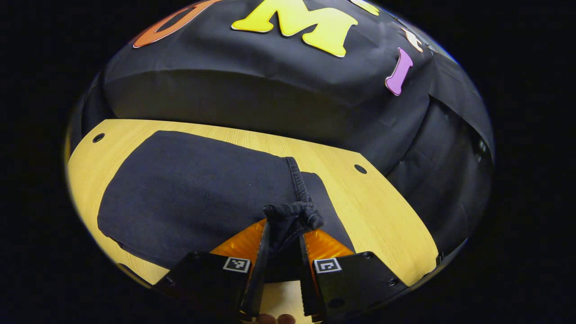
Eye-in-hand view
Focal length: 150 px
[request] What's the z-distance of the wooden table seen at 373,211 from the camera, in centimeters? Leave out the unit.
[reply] 27.9
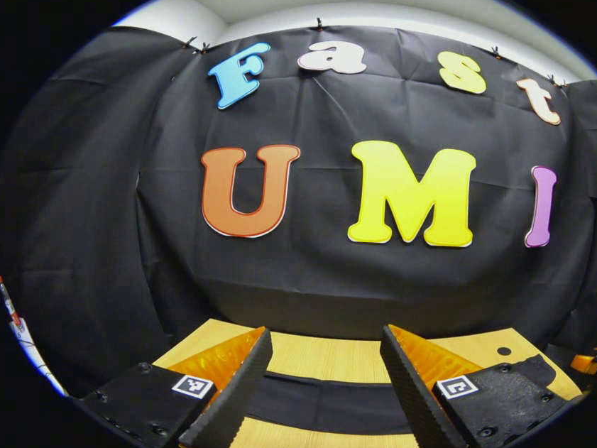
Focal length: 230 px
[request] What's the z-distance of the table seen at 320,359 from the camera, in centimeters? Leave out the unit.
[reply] 50.5
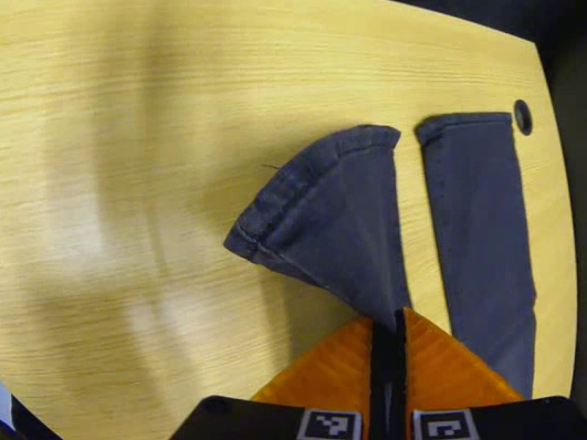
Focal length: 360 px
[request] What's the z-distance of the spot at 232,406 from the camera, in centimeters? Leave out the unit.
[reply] 7.9
